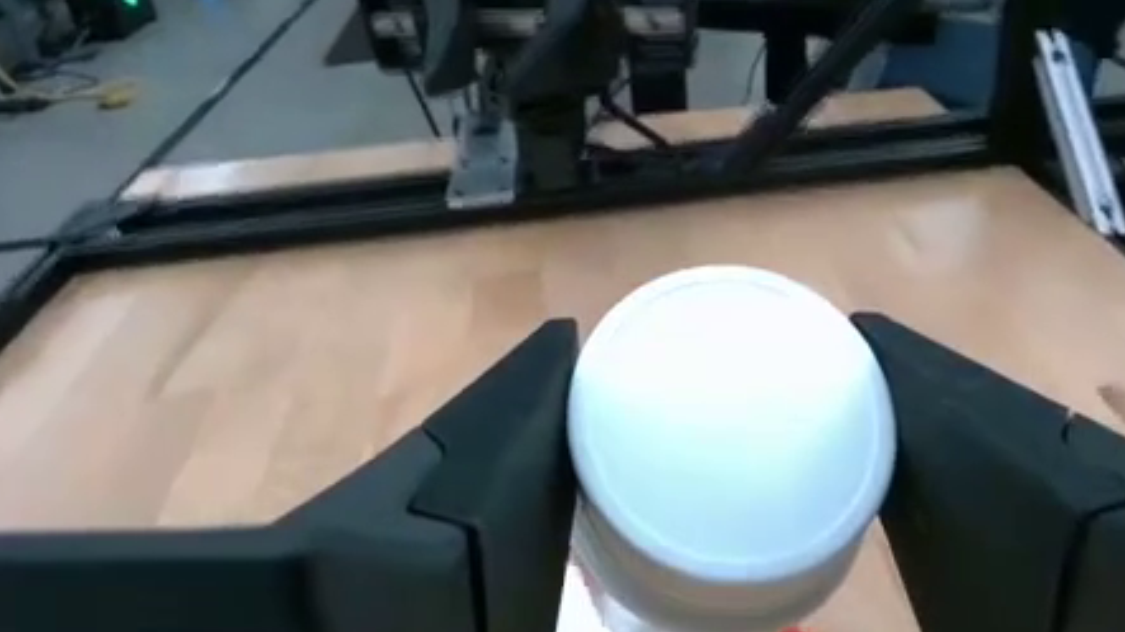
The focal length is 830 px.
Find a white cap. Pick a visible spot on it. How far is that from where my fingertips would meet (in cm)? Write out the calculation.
Where the fingertips would meet: pixel (708, 343), depth: about 11.0 cm
White cap: pixel (730, 394), depth: about 8.9 cm
Ahead = object depth - fingertip depth = 8.9 - 11.0 = -2.1 cm
Right of the fingertips: about 0.0 cm
Down from the fingertips: about 0.2 cm
Distance = sqrt(ahead^2 + right^2 + down^2) = sqrt((-2.1)^2 + 0.0^2 + 0.2^2) = 2.1 cm
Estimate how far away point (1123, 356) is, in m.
0.436
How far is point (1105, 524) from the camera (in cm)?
5.7
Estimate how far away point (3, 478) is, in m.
0.415
